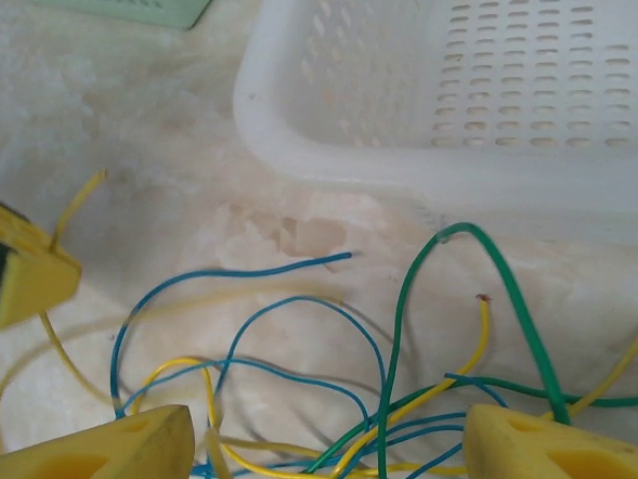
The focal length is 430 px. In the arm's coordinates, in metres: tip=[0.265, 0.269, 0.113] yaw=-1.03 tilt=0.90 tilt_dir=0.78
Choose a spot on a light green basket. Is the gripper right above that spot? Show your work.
Light green basket: at (187, 16)
Going straight down, the gripper lands at: (395, 437)
Error right in the image: about -0.131 m
Error up in the image: about 0.291 m
Image right, in the arm's axes = (cos(yaw), sin(yaw)) = (cos(-1.03), sin(-1.03)) = (0.515, -0.857)
Image up, in the arm's axes = (-sin(yaw), cos(yaw)) = (0.857, 0.515)
Move = error right * image right + error up * image up = -0.131 * (0.515, -0.857) + 0.291 * (0.857, 0.515) = (0.182, 0.262) m
Target = tip + move = (0.265, 0.269) + (0.182, 0.262) = (0.447, 0.531) m
Length of the move = sqrt(0.182^2 + 0.262^2) = 0.319 m
Lined up (within 0.02 m)? 0.319 >= 0.02, so no
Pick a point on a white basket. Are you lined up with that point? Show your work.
White basket: at (517, 114)
Going straight down, the gripper lands at: (395, 437)
Error right in the image: about 0.074 m
Error up in the image: about 0.153 m
Image right, in the arm's axes = (cos(yaw), sin(yaw)) = (cos(-1.03), sin(-1.03)) = (0.515, -0.857)
Image up, in the arm's axes = (-sin(yaw), cos(yaw)) = (0.857, 0.515)
Move = error right * image right + error up * image up = 0.074 * (0.515, -0.857) + 0.153 * (0.857, 0.515) = (0.169, 0.015) m
Target = tip + move = (0.265, 0.269) + (0.169, 0.015) = (0.434, 0.284) m
Length of the move = sqrt(0.169^2 + 0.015^2) = 0.170 m
Lined up (within 0.02 m)? 0.170 >= 0.02, so no
